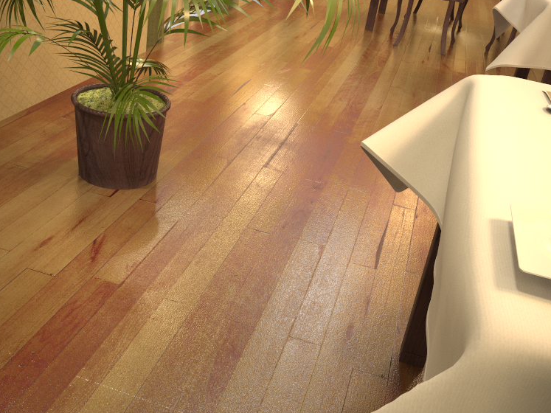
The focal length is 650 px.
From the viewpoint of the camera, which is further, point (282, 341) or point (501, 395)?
point (282, 341)

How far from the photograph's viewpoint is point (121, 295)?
5.83ft

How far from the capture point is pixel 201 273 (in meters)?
1.93

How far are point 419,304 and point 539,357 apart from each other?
1.08 metres

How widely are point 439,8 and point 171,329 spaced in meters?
6.16

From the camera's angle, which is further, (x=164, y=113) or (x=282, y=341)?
(x=164, y=113)

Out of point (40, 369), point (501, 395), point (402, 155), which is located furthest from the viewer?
point (40, 369)

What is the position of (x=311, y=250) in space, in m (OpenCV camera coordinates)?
(0.12, 0.14, 2.14)

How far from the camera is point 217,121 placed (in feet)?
10.0

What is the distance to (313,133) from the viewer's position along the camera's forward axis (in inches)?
122

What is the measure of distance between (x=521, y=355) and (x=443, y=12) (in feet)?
22.2

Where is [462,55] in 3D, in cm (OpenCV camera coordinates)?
(143, -116, 507)

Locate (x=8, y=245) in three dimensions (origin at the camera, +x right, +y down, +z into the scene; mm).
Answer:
(-790, 115, 1901)

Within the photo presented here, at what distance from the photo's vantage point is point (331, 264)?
2.09 meters

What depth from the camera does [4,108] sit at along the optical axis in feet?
8.86

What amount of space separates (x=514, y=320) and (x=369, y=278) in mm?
1457

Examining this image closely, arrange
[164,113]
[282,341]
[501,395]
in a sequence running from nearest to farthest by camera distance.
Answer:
[501,395] → [282,341] → [164,113]

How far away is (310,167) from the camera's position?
2739 millimetres

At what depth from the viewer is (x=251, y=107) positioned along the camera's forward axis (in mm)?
3307

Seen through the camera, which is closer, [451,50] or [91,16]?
[91,16]

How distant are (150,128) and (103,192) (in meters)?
0.28

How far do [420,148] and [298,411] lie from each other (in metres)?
0.65

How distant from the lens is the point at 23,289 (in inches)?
68.1
